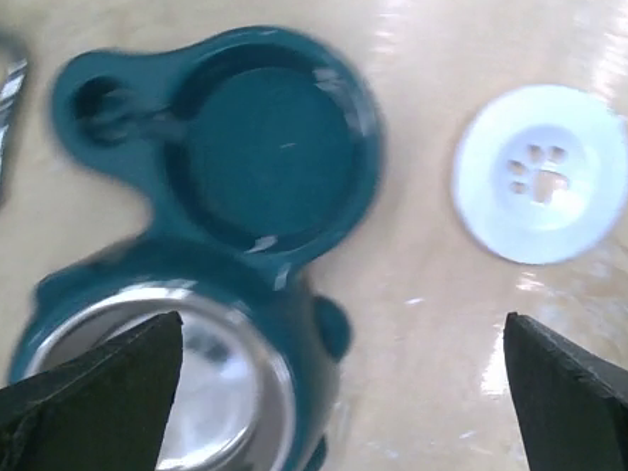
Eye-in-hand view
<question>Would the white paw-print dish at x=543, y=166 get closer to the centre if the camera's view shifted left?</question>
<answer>No.</answer>
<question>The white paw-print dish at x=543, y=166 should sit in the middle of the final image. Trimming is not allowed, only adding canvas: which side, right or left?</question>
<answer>Right.</answer>
